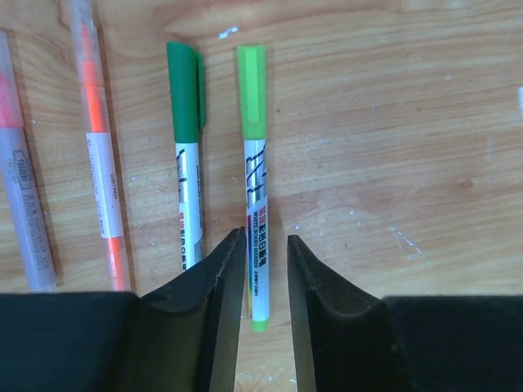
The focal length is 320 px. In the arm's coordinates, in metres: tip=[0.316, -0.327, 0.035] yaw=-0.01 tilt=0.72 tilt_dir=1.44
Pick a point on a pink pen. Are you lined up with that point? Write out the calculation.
Pink pen: at (20, 197)
Spot straight below the gripper: (264, 236)
Offset right in the picture ≈ -0.109 m
Offset up in the picture ≈ 0.018 m
Picture right, in the arm's axes = (cos(yaw), sin(yaw)) = (cos(-0.01), sin(-0.01)) = (1.000, -0.010)
Picture up, in the arm's axes = (-sin(yaw), cos(yaw)) = (0.010, 1.000)
Move = offset right × picture right + offset up × picture up = -0.109 × (1.000, -0.010) + 0.018 × (0.010, 1.000) = (-0.109, 0.019) m
Goal = tip + move = (0.316, -0.327) + (-0.109, 0.019) = (0.207, -0.308) m
Distance to move = √((-0.109)² + 0.019²) = 0.111 m
Lined up (within 0.02 m)? 0.111 ≥ 0.02, so no
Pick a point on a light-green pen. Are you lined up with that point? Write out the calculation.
Light-green pen: at (255, 163)
Spot straight below the gripper: (264, 236)
Offset right in the picture ≈ -0.005 m
Offset up in the picture ≈ 0.035 m
Picture right, in the arm's axes = (cos(yaw), sin(yaw)) = (cos(-0.01), sin(-0.01)) = (1.000, -0.010)
Picture up, in the arm's axes = (-sin(yaw), cos(yaw)) = (0.010, 1.000)
Move = offset right × picture right + offset up × picture up = -0.005 × (1.000, -0.010) + 0.035 × (0.010, 1.000) = (-0.005, 0.035) m
Goal = tip + move = (0.316, -0.327) + (-0.005, 0.035) = (0.311, -0.292) m
Distance to move = √((-0.005)² + 0.035²) = 0.035 m
Lined up (within 0.02 m)? 0.035 ≥ 0.02, so no
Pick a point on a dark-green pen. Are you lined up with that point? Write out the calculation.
Dark-green pen: at (186, 156)
Spot straight below the gripper: (264, 236)
Offset right in the picture ≈ -0.036 m
Offset up in the picture ≈ 0.038 m
Picture right, in the arm's axes = (cos(yaw), sin(yaw)) = (cos(-0.01), sin(-0.01)) = (1.000, -0.010)
Picture up, in the arm's axes = (-sin(yaw), cos(yaw)) = (0.010, 1.000)
Move = offset right × picture right + offset up × picture up = -0.036 × (1.000, -0.010) + 0.038 × (0.010, 1.000) = (-0.036, 0.038) m
Goal = tip + move = (0.316, -0.327) + (-0.036, 0.038) = (0.280, -0.289) m
Distance to move = √((-0.036)² + 0.038²) = 0.052 m
Lined up (within 0.02 m)? 0.052 ≥ 0.02, so no
